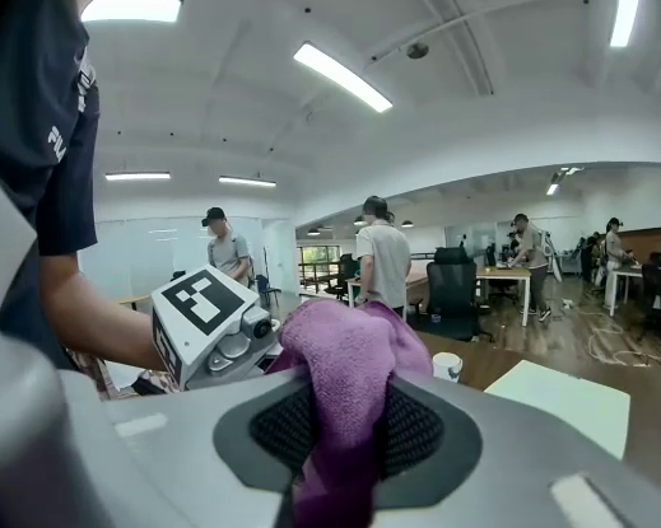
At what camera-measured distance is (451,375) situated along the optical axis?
1.281 feet

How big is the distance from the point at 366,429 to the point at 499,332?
2.917 m

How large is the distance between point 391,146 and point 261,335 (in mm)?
3909

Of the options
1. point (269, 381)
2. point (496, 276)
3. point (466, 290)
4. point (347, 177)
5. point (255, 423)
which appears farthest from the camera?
point (347, 177)

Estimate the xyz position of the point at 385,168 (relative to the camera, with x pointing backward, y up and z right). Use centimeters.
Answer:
(-332.2, 180.7, 99.4)

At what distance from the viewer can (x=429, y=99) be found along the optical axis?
7.878 ft

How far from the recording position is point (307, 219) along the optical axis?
541.1cm

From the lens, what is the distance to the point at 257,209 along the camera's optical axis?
17.665 ft

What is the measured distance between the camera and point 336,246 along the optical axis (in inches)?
244.41

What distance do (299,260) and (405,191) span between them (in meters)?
3.966

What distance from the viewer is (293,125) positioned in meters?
3.360

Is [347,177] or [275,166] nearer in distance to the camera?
[347,177]

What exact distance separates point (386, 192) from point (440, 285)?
7.250ft

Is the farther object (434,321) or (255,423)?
(434,321)

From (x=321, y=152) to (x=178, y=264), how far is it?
441.0cm

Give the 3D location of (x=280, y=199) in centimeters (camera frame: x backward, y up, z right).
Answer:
(-571.4, 197.3, -152.7)

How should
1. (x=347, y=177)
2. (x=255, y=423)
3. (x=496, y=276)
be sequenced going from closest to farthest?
(x=255, y=423), (x=496, y=276), (x=347, y=177)

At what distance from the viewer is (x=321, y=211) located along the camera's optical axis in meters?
4.905

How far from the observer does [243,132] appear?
3.361m

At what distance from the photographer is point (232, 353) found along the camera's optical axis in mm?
144

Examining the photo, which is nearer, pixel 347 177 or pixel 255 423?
pixel 255 423

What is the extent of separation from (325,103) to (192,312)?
388.6 centimetres

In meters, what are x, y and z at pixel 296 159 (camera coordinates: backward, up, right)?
(-4.629, 2.666, -0.915)
